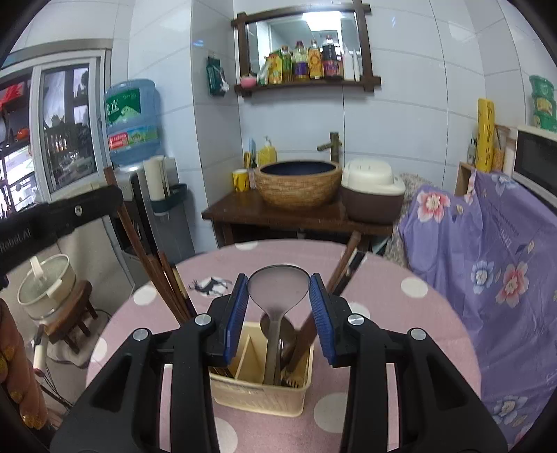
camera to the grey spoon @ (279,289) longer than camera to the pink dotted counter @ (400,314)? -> No
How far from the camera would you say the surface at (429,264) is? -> 59.7 centimeters from the camera.
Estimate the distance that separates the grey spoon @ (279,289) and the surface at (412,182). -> About 91.7 centimeters.
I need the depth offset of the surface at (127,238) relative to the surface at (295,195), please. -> 12.5 centimeters behind.
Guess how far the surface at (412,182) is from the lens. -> Estimated at 79.3 centimeters.
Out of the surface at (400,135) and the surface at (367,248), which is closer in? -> The surface at (367,248) is closest.
